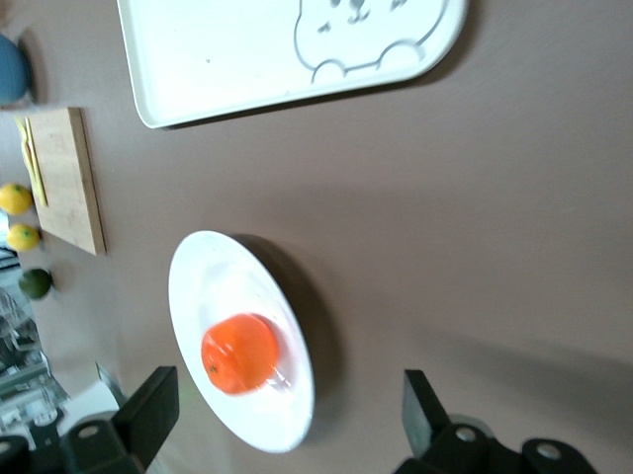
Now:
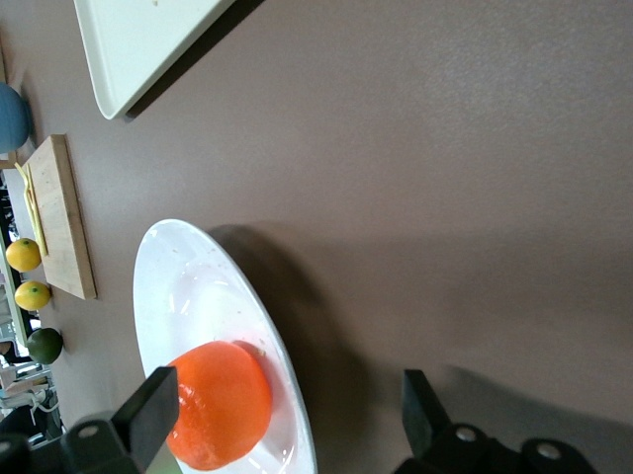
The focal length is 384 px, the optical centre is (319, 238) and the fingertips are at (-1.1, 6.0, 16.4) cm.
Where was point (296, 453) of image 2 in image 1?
[298, 386]
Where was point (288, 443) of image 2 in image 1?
[291, 379]
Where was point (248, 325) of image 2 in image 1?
[265, 305]
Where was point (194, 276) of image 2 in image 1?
[223, 266]
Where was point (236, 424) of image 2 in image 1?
[258, 367]
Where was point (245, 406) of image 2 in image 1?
[261, 357]
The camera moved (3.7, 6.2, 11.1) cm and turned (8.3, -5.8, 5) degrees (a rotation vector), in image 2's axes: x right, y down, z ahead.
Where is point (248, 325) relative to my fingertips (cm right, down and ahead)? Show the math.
In image 1: (265, 305)
Lens distortion: small
Without the rotation = (265, 305) rotated by (-8.3, 5.8, -5) degrees = (312, 366)
Parallax in x = 312 - 248 = 64 px
Pixels from centre = 312 - 319 = -7 px
Depth = (focal length * move right - pixels from centre * move ahead) / parallax = (384 * 3.7 - (-7) * 11.1) / 64 = (1420.8 - (-77.7)) / 64 = 1498.5 / 64 = 23.4 cm
Right of the camera = (x - centre x) * depth / focal length = (248 - 319) * 23.4 / 384 = -4.3 cm
Down from the camera = (y - centre y) * depth / focal length = (325 - 238) * 23.4 / 384 = 5.3 cm
From the fingertips = (right, down, depth) - fingertips = (-4.3, 5.3, 23.4) - (-1.1, 6.0, 16.4) = (-3.2, -0.7, 7.0) cm
Between the fingers? no
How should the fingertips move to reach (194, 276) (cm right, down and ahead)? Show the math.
In image 1: (223, 266)
Lens distortion: small
Without the rotation = (223, 266) rotated by (-8.3, 5.8, -5) degrees = (267, 328)
Parallax in x = 267 - 194 = 73 px
Pixels from centre = 267 - 319 = -52 px
Depth = (focal length * move right - pixels from centre * move ahead) / parallax = (384 * 3.7 - (-52) * 11.1) / 73 = (1420.8 - (-577.2)) / 73 = 1998 / 73 = 27.4 cm
Right of the camera = (x - centre x) * depth / focal length = (194 - 319) * 27.4 / 384 = -8.9 cm
Down from the camera = (y - centre y) * depth / focal length = (276 - 238) * 27.4 / 384 = 2.7 cm
From the fingertips = (right, down, depth) - fingertips = (-8.9, 2.7, 27.4) - (-1.1, 6.0, 16.4) = (-7.8, -3.3, 11.0) cm
Between the fingers? no
